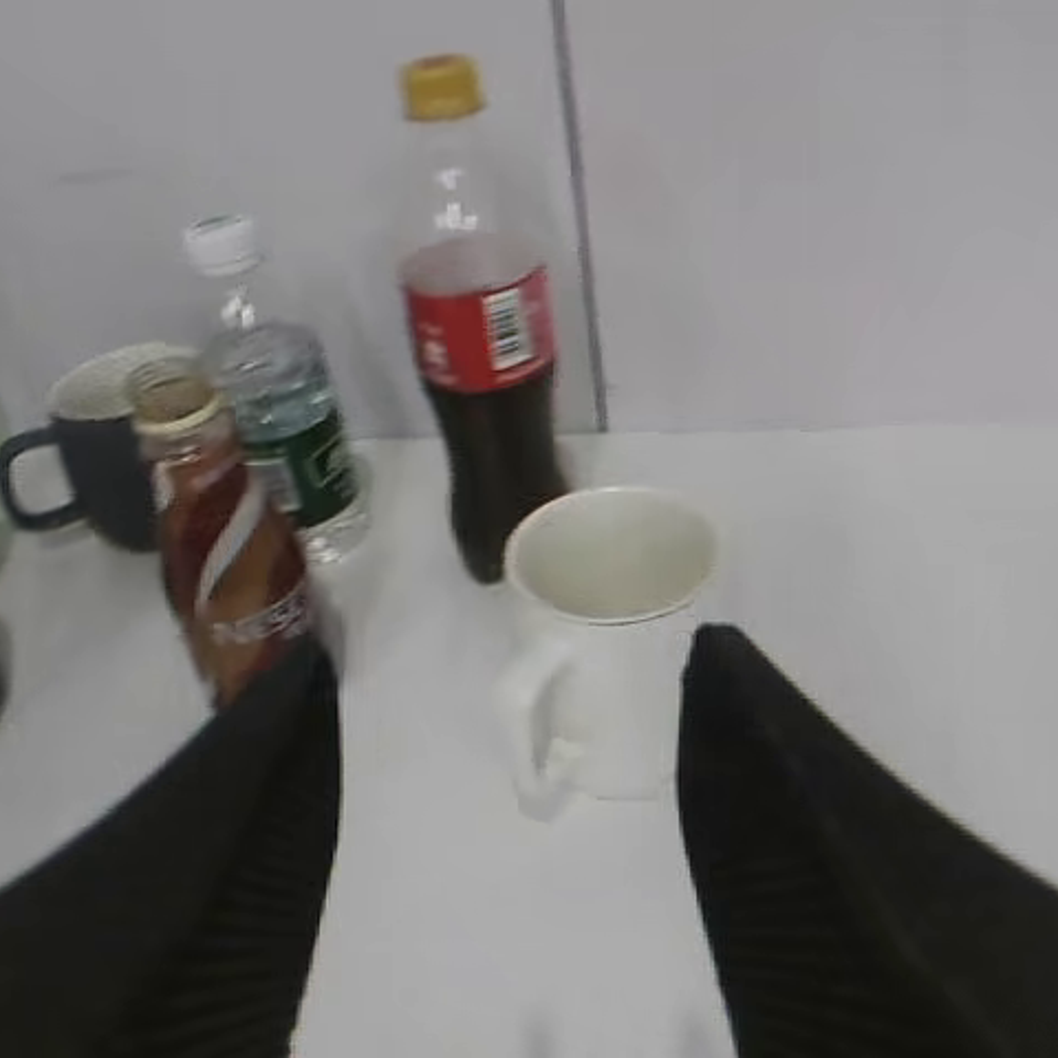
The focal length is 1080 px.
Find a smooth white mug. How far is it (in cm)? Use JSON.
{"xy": [607, 640], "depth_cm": 36.4}
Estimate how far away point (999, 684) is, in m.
0.422
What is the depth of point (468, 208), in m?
0.448
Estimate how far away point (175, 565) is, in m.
0.422
